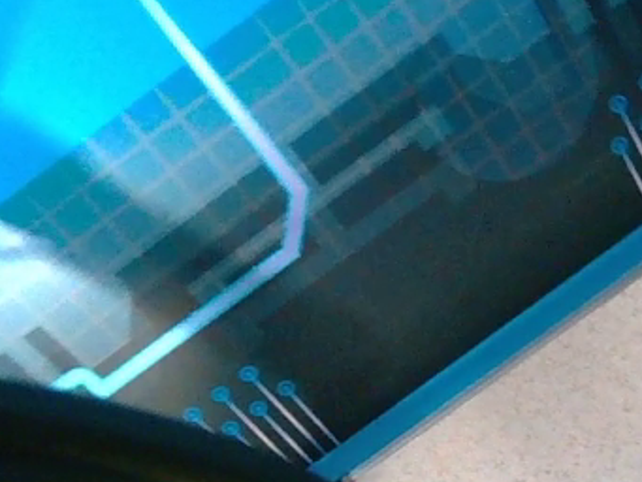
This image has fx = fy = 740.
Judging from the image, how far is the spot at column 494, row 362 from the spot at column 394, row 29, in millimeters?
348mm.
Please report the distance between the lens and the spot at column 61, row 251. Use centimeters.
69.7cm.
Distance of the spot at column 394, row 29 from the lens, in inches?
26.2in.
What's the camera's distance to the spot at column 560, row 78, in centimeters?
70.0cm.
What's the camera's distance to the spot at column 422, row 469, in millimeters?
682mm.
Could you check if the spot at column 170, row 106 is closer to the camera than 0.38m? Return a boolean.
False
